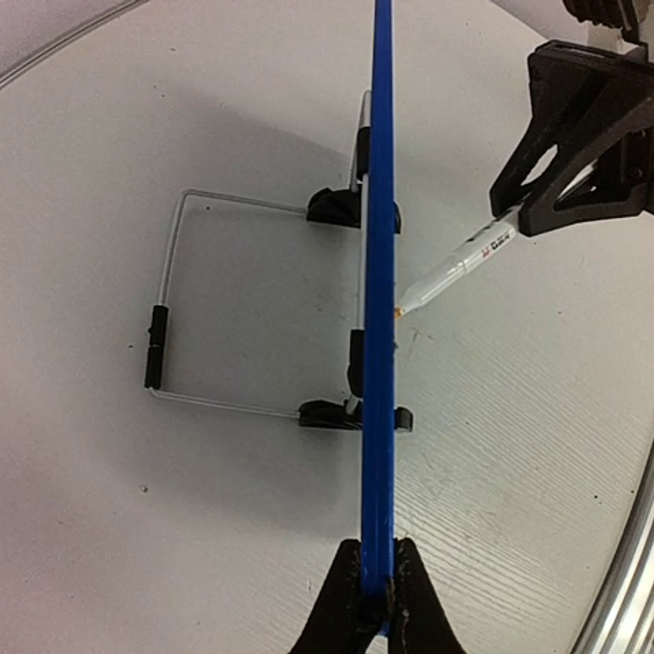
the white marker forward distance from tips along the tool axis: 10.8 cm
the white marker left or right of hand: Right
